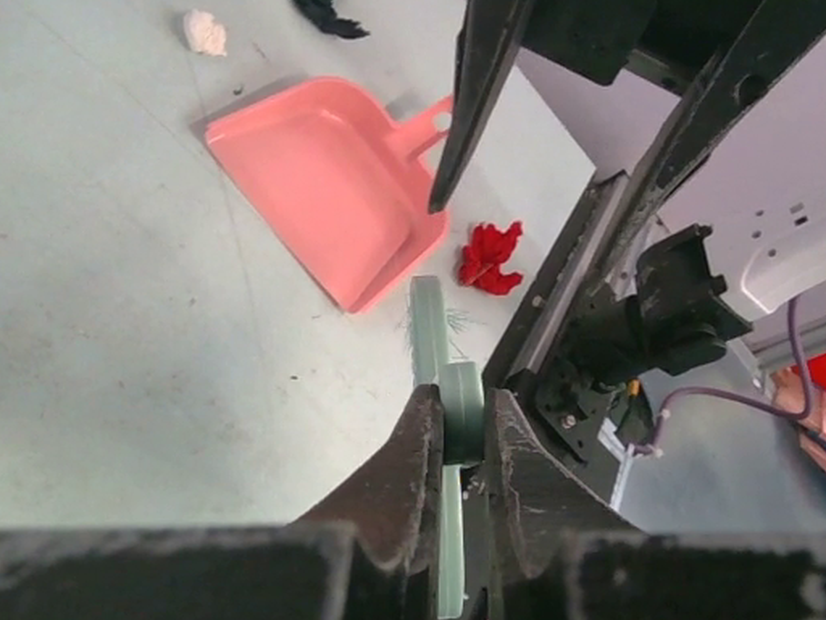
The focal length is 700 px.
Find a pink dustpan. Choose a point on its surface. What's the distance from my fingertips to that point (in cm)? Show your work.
Where the fingertips would meet: at (472, 400), depth: about 14.9 cm
Pink dustpan: at (317, 154), depth: about 47.6 cm
Ahead = object depth - fingertip depth = 47.6 - 14.9 = 32.7 cm
Right of the fingertips: about -11.0 cm
Down from the fingertips: about -13.0 cm
Total distance = sqrt(ahead^2 + right^2 + down^2) = sqrt(32.7^2 + (-11.0)^2 + (-13.0)^2) = 36.9 cm
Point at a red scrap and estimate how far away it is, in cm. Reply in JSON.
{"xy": [488, 251], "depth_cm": 54.3}
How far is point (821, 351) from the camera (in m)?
0.833
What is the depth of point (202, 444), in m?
0.337
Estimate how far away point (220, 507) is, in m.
0.330
